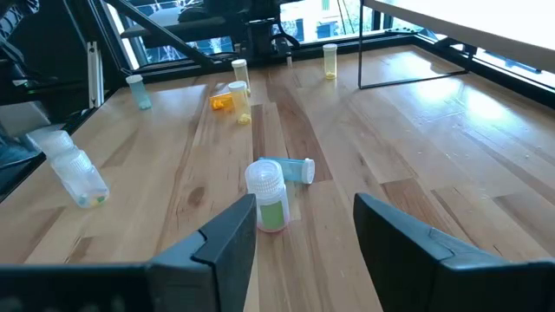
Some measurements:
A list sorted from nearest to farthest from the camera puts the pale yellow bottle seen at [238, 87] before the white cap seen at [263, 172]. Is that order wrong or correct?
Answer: Wrong
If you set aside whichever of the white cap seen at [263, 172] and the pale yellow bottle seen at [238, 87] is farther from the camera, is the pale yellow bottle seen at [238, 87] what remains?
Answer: No
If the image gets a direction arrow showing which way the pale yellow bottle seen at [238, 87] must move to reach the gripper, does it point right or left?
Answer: Right
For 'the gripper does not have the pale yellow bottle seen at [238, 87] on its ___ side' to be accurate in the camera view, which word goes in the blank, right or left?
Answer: Right
